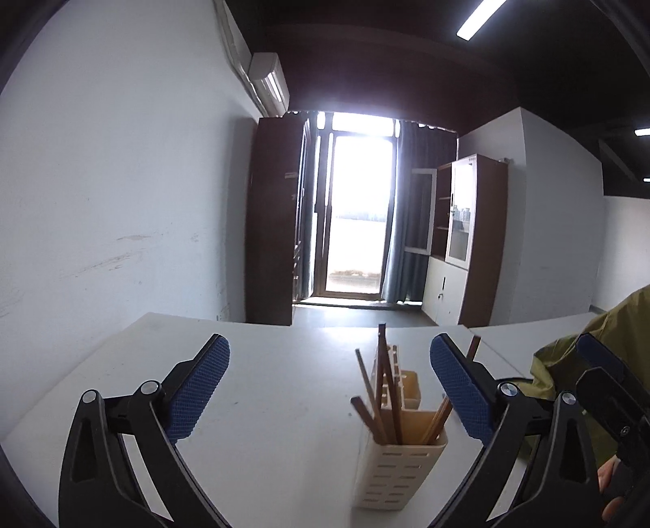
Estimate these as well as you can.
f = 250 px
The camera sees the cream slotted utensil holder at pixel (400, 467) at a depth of 18 centimetres.
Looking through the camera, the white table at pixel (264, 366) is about 57 centimetres away.
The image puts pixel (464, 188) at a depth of 214 centimetres.
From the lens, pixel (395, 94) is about 236 centimetres away.
